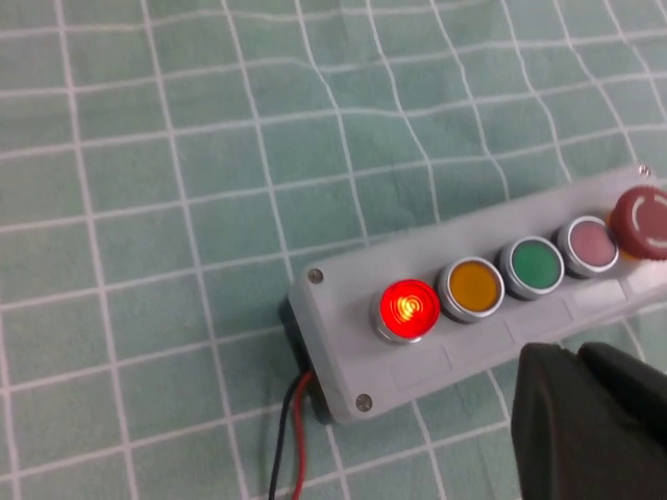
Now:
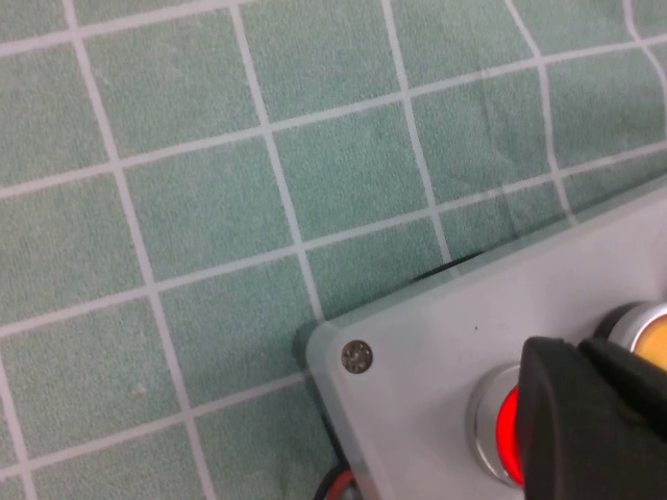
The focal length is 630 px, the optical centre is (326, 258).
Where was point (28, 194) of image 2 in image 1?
[134, 213]
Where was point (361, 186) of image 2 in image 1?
[323, 223]
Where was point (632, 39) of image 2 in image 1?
[485, 154]
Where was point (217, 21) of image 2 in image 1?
[248, 132]
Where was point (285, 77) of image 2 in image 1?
[282, 162]
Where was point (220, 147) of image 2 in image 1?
[243, 196]
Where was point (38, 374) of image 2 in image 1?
[130, 311]
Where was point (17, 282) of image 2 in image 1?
[123, 260]
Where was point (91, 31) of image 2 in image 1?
[179, 132]
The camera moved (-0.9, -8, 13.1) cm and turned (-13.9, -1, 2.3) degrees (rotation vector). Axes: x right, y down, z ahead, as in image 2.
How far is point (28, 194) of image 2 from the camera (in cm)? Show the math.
In image 1: (134, 213)
Lens distortion: small
Without the rotation = (134, 213) rotated by (13.9, 1, -2.3) degrees = (132, 62)
Disparity in y = 62 - 194 = -132 px
Pixels from centre = 62 - 258 = -196 px
Depth = (focal length * move down - pixels from centre * move ahead) / disparity = (630 * (-8) - (-196) * 13.1) / (-132) = (-5040 - (-2567.6)) / (-132) = -2472.4 / (-132) = 18.7 cm
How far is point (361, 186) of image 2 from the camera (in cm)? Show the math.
In image 1: (323, 223)
Lens distortion: small
Without the rotation = (323, 223) rotated by (13.9, 1, -2.3) degrees = (330, 64)
Disparity in y = 64 - 186 = -122 px
Pixels from centre = 64 - 258 = -194 px
Depth = (focal length * move down - pixels from centre * move ahead) / disparity = (630 * (-8) - (-194) * 13.1) / (-122) = (-5040 - (-2541.4)) / (-122) = -2498.6 / (-122) = 20.5 cm
